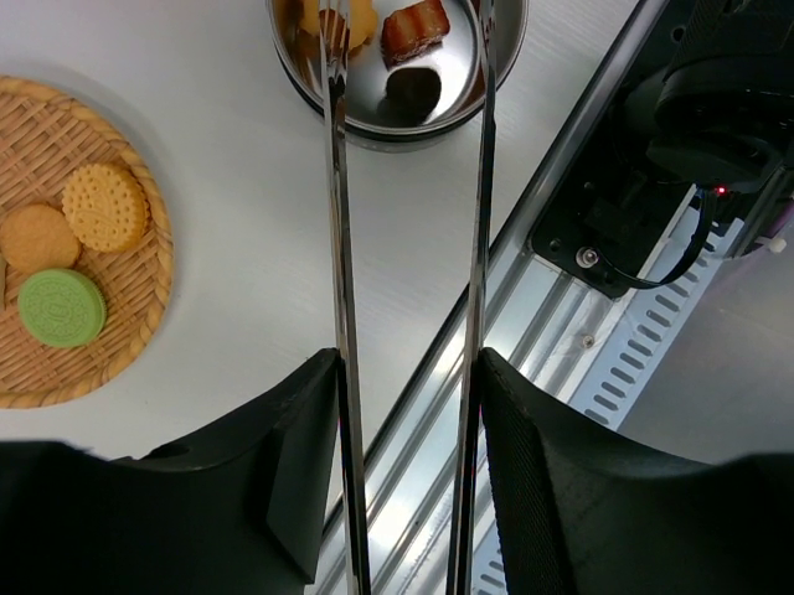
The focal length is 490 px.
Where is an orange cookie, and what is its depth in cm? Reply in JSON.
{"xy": [37, 238], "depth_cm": 26.2}
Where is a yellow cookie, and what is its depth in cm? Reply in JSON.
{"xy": [106, 207], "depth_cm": 25.0}
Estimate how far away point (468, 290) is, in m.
0.300
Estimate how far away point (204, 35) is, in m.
0.268
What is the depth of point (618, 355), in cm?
30.8
